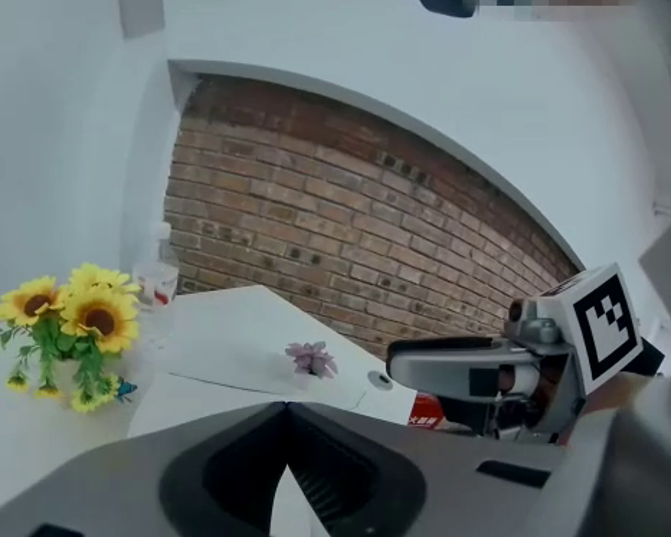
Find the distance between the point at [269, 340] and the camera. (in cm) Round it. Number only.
46

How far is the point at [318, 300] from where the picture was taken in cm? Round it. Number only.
83

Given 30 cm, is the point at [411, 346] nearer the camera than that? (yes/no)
yes

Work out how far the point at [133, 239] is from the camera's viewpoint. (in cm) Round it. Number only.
50

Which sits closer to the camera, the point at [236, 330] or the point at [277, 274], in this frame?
point at [236, 330]

